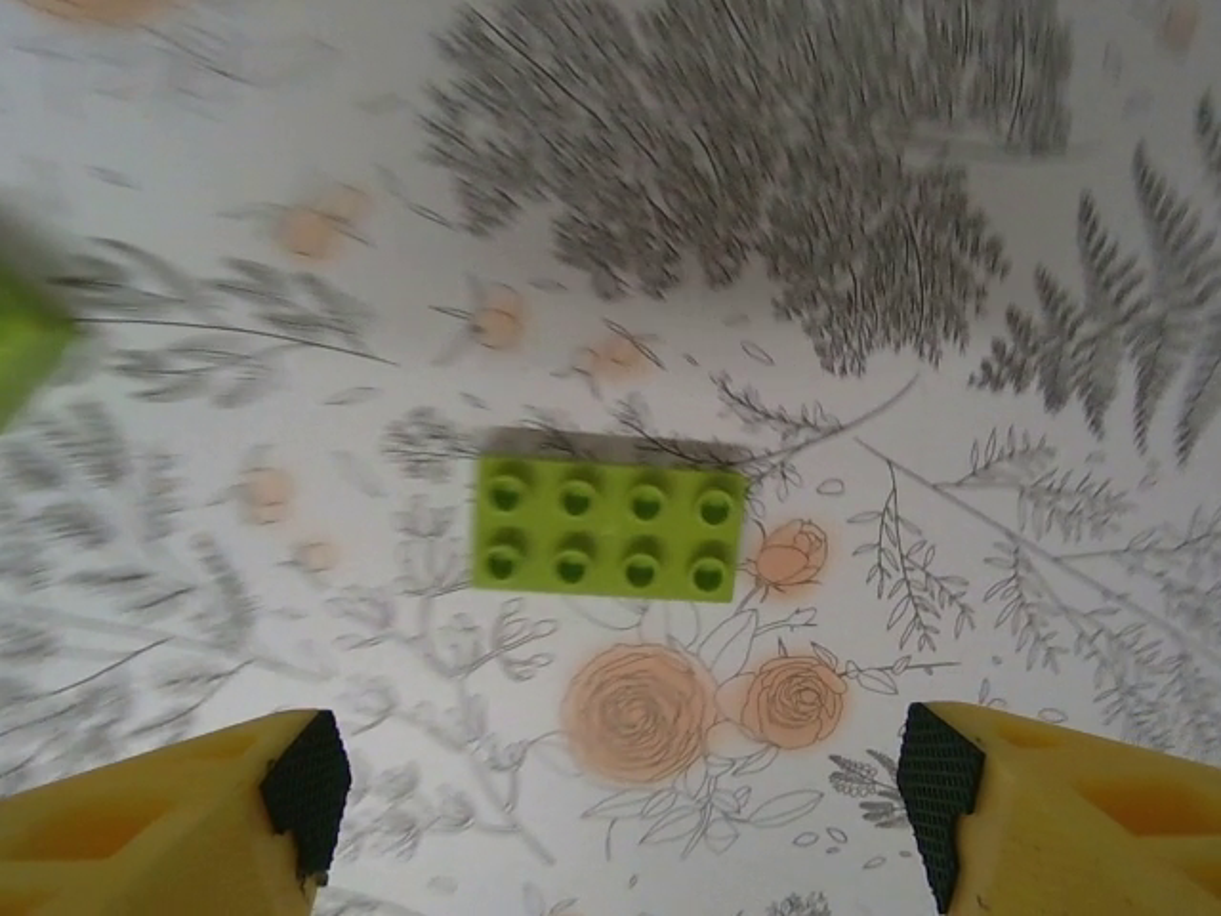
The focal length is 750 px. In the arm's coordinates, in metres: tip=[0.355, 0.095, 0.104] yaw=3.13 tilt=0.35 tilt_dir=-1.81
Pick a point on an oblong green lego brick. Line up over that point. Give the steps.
Oblong green lego brick: pixel (611, 539)
Going straight down, the gripper lands at: (592, 575)
Error right in the image: about 0.005 m
Error up in the image: about 0.009 m
Image right, in the arm's axes = (cos(yaw), sin(yaw)) = (cos(3.13), sin(3.13)) = (-1.000, 0.012)
Image up, in the arm's axes = (-sin(yaw), cos(yaw)) = (-0.012, -1.000)
Move = error right * image right + error up * image up = 0.005 * (-1.000, 0.012) + 0.009 * (-0.012, -1.000) = (-0.005, -0.009) m
Goal = tip + move = (0.355, 0.095) + (-0.005, -0.009) = (0.350, 0.086) m
Length of the move = sqrt((-0.005)^2 + (-0.009)^2) = 0.010 m
Lined up to begin with (within 0.02 m)? 0.010 < 0.02, so yes
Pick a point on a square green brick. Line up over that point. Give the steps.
Square green brick: pixel (29, 334)
Going straight down, the gripper lands at: (592, 575)
Error right in the image: about -0.117 m
Error up in the image: about 0.058 m
Image right, in the arm's axes = (cos(yaw), sin(yaw)) = (cos(3.13), sin(3.13)) = (-1.000, 0.012)
Image up, in the arm's axes = (-sin(yaw), cos(yaw)) = (-0.012, -1.000)
Move = error right * image right + error up * image up = -0.117 * (-1.000, 0.012) + 0.058 * (-0.012, -1.000) = (0.116, -0.059) m
Goal = tip + move = (0.355, 0.095) + (0.116, -0.059) = (0.471, 0.036) m
Length of the move = sqrt(0.116^2 + (-0.059)^2) = 0.130 m
Lined up to begin with (within 0.02 m)? 0.130 >= 0.02, so no
